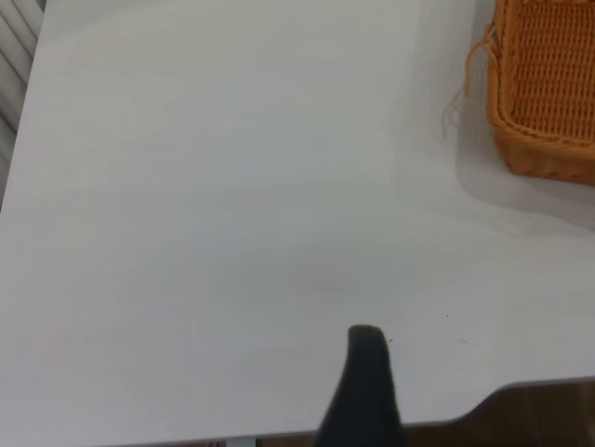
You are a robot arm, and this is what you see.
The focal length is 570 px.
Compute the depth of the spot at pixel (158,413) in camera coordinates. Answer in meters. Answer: 0.464
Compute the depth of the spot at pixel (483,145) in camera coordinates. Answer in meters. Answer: 0.561
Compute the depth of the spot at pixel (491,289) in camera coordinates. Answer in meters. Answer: 0.492
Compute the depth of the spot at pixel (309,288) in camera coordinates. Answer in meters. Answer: 0.505
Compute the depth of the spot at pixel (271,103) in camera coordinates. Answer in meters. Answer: 0.603
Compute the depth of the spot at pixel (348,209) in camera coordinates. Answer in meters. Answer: 0.539
